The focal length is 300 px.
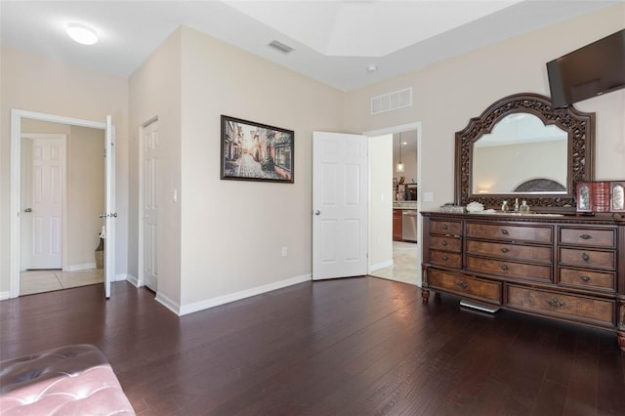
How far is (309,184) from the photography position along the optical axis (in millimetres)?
4305

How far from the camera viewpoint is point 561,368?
6.71 ft

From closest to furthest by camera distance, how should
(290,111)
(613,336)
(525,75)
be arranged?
1. (613,336)
2. (525,75)
3. (290,111)

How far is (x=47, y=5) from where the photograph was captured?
8.86 feet

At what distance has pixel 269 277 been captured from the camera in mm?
3824

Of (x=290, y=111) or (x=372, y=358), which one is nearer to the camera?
(x=372, y=358)

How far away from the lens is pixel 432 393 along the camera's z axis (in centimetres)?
179

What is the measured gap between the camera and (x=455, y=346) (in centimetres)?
236

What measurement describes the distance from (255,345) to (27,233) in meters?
4.69

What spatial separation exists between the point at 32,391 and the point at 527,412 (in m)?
2.31

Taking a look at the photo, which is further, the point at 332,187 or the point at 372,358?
the point at 332,187

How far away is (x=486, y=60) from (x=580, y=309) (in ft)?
8.66

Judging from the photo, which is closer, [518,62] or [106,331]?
[106,331]

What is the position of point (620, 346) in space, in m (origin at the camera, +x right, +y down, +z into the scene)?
(2.30, 1.03, 2.25)

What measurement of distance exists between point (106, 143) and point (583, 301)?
4.87m

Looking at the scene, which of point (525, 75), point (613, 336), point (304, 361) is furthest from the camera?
point (525, 75)

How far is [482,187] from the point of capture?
341 centimetres

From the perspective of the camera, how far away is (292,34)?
10.5 feet

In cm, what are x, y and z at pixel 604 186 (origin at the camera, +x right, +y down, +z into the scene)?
(245, -18, 253)

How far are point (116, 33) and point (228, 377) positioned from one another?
346 cm

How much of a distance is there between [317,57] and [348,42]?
389 mm

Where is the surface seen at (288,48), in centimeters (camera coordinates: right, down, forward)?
(-27, -183, 347)

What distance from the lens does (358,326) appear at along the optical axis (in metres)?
2.73
